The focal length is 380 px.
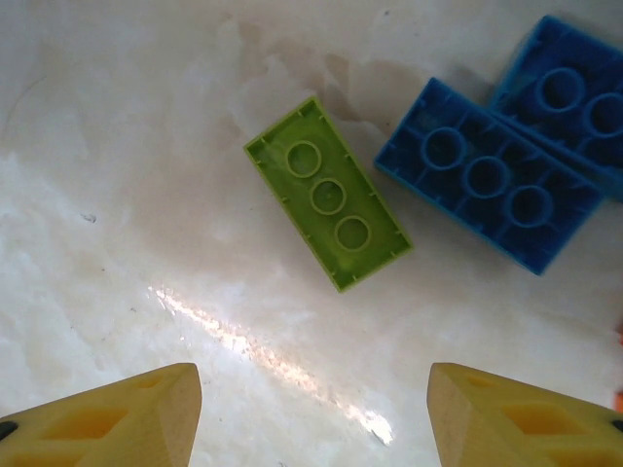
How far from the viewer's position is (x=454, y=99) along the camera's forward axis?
0.392 feet

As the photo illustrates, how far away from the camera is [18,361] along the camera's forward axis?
17.7 centimetres

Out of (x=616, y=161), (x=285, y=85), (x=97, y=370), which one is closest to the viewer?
(x=616, y=161)

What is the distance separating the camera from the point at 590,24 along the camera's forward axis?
0.129 m

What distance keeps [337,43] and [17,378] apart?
8.12 inches

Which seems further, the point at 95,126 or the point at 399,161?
the point at 95,126

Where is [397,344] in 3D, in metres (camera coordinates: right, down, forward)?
(0.034, 0.042, 0.151)

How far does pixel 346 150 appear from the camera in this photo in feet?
0.437

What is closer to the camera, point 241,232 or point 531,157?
point 531,157

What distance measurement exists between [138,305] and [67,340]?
0.040 m

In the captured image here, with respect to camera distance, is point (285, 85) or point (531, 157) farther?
point (285, 85)

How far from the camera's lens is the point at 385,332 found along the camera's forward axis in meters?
0.151

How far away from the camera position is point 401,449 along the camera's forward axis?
156 millimetres

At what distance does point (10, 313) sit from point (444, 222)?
7.70 inches

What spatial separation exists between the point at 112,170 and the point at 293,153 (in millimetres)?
80

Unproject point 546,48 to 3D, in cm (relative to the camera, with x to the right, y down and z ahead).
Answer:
(7.1, -5.8, 11.5)

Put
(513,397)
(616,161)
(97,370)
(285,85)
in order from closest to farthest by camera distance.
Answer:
(513,397)
(616,161)
(285,85)
(97,370)

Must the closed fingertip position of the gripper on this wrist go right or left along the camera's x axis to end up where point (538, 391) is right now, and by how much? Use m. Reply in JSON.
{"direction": "right", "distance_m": 0.043}

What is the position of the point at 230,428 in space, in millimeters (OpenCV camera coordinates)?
(-35, 83, 165)

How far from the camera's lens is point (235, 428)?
6.50 inches

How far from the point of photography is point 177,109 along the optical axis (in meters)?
0.153

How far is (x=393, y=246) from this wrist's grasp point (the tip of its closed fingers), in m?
0.059

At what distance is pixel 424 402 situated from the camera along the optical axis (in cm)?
15.2

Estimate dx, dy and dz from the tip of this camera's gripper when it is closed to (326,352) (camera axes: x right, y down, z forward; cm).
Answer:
(0.5, 1.1, 6.2)

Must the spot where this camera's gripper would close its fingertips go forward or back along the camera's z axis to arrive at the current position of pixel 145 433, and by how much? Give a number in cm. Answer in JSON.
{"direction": "back", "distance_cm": 2.8}

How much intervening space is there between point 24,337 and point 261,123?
147mm

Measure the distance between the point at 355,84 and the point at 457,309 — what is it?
0.094 meters
